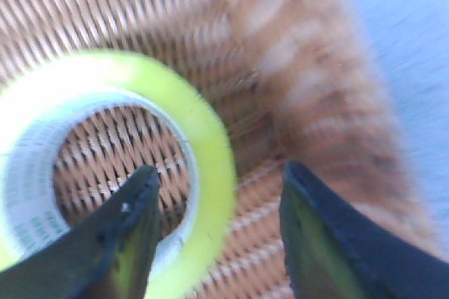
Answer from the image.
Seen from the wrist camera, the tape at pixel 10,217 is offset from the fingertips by 8.7 centimetres to the left.
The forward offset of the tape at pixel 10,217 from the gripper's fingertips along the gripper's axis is 5.2 centimetres.
